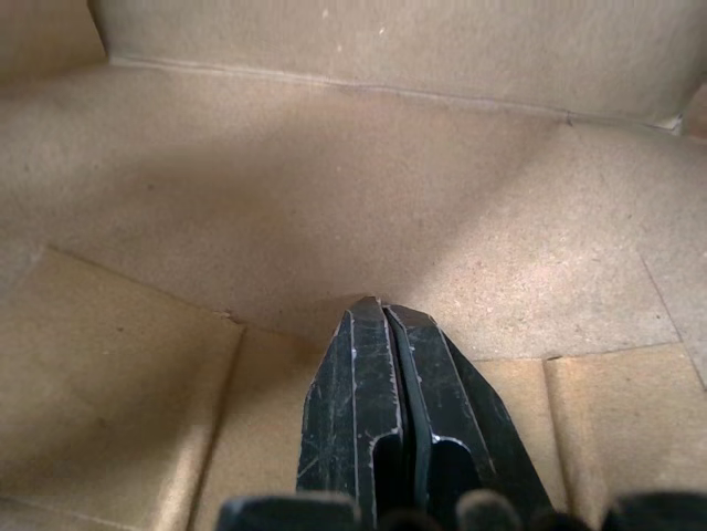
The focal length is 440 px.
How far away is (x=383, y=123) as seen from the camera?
0.138 m

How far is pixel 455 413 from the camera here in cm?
6.3

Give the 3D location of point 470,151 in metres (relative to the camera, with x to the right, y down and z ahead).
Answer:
(0.037, -0.035, 0.132)

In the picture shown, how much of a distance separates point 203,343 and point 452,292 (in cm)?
6.0

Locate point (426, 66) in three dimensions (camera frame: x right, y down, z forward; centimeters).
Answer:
(2.5, -6.4, 14.0)

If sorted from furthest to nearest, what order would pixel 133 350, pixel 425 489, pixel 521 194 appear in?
pixel 521 194 > pixel 133 350 > pixel 425 489

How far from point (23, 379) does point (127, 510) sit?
0.032m

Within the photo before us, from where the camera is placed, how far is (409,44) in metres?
0.136

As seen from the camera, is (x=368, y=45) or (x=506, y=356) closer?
(x=506, y=356)

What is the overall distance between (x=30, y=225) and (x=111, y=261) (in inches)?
0.91

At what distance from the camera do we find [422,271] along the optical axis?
11.1 cm

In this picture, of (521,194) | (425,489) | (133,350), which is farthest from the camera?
(521,194)

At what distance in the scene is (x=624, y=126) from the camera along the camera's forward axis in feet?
0.471

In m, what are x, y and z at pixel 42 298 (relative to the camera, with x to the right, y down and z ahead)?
(-0.065, 0.007, 0.092)

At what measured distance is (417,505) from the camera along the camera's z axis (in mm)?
62

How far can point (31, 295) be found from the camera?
9.2 cm

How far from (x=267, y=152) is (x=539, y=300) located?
0.085 metres

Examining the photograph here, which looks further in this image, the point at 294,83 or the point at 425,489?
the point at 294,83

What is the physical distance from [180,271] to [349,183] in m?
0.051

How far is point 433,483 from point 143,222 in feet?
0.295

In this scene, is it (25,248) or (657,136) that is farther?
(657,136)

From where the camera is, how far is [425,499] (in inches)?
2.42

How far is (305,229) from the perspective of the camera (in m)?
0.115
